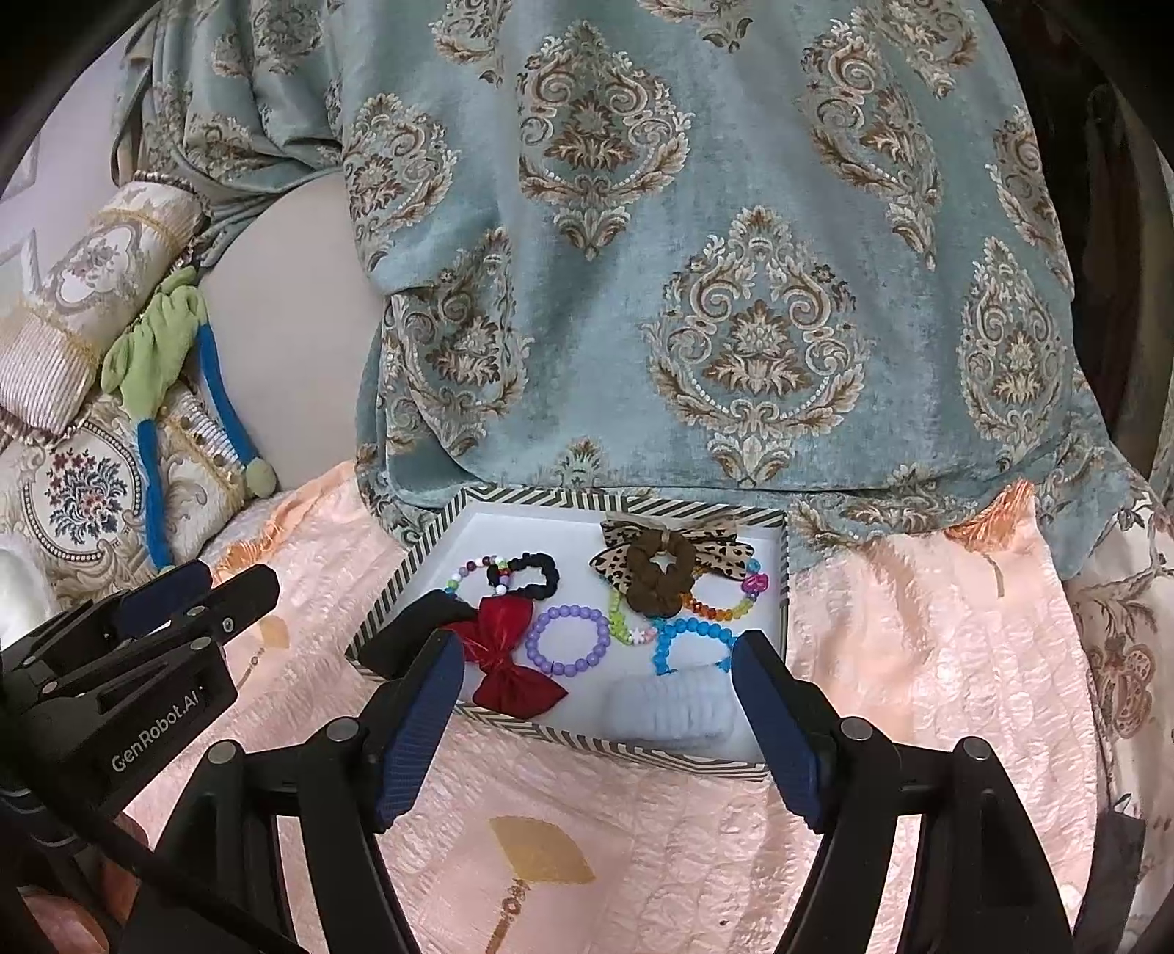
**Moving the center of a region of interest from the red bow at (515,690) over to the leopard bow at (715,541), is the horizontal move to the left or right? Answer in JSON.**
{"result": "right"}

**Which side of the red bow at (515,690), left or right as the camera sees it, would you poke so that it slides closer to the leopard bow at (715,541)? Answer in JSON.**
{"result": "left"}

